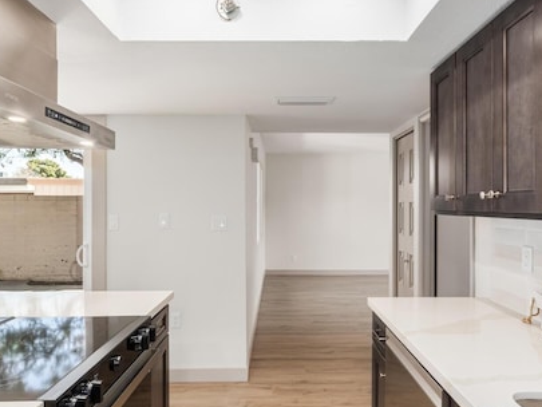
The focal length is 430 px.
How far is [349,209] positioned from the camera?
331 inches

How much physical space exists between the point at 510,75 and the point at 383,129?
9.37 feet

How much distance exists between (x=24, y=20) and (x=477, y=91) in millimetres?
1741

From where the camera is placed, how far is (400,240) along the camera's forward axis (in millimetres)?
4289

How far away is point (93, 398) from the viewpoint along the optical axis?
130 centimetres

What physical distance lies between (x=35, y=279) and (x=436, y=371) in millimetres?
3284

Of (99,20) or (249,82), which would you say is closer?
(99,20)

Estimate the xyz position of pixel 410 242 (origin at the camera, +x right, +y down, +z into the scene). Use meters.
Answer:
(1.28, 0.36, 3.92)

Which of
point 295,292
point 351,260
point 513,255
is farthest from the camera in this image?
point 351,260

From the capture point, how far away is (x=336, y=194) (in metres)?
8.44

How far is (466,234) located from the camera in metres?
2.85

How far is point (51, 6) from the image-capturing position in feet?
5.15

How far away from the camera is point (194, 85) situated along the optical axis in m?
2.59

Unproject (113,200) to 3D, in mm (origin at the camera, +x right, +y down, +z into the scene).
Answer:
(-1280, -26, 3529)

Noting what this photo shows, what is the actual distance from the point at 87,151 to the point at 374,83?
2316 mm

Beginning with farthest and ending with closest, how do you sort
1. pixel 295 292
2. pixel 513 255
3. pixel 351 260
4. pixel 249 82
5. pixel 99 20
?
pixel 351 260, pixel 295 292, pixel 249 82, pixel 513 255, pixel 99 20

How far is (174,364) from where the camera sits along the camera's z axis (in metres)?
3.49

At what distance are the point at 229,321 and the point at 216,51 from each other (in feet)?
7.40

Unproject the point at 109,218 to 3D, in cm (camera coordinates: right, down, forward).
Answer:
(-131, 13, 353)

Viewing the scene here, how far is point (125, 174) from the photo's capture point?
353 cm

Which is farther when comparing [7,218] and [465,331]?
[7,218]

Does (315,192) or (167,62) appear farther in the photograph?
(315,192)

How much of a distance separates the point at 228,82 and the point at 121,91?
0.76 metres
